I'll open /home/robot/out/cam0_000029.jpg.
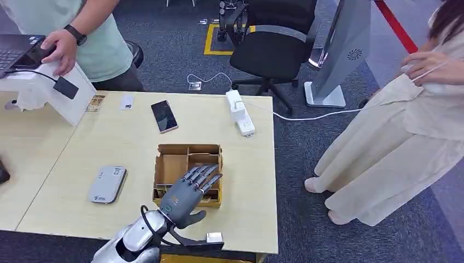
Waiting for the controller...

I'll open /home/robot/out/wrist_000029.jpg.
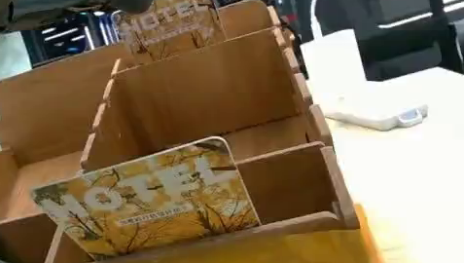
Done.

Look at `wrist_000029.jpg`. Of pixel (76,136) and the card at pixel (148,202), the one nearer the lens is the card at pixel (148,202).
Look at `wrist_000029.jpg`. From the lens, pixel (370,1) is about fifty-five inches away.
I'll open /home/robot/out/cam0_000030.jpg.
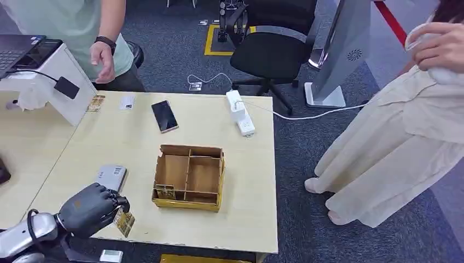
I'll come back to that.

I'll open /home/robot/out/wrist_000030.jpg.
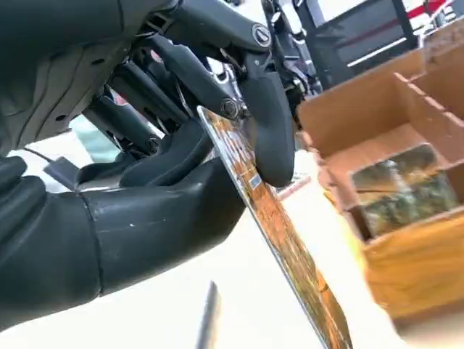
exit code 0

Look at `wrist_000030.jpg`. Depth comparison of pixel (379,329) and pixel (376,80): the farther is pixel (376,80).
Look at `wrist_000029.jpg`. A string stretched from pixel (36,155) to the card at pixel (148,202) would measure eight inches.
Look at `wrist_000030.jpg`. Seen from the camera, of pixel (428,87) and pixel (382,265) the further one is pixel (428,87).
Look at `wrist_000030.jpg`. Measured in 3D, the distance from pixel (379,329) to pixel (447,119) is six inches.
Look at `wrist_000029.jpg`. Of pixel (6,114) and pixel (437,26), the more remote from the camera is pixel (437,26).
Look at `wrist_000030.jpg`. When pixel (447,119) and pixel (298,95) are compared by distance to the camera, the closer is pixel (447,119).
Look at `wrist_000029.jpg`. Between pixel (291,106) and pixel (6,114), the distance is seven inches.
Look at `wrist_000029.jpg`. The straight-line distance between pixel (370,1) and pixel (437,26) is nine inches.
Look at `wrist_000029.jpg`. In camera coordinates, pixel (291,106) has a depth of nine inches.
